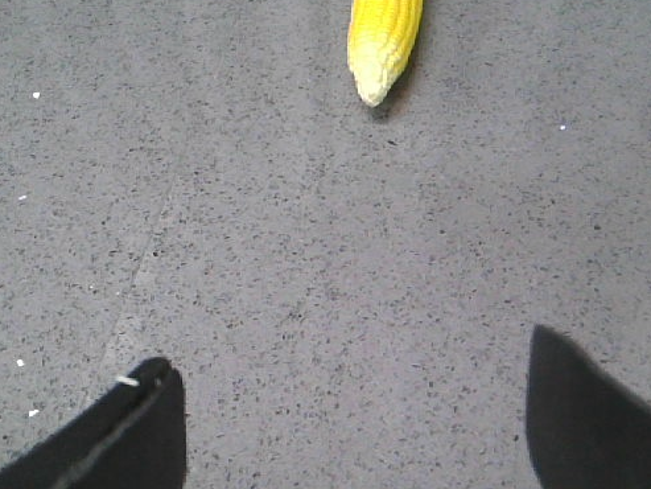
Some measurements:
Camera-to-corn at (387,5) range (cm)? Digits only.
40.8
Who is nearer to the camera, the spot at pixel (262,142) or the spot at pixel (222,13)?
spot at pixel (262,142)
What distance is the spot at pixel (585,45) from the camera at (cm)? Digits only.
44.7
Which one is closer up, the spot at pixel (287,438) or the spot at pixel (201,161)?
spot at pixel (287,438)
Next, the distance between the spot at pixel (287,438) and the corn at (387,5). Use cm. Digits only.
27.2
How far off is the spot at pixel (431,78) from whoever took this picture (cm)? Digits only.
42.8
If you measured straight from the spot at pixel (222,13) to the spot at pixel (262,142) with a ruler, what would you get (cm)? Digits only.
14.4
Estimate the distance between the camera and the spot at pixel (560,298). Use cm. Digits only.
31.8
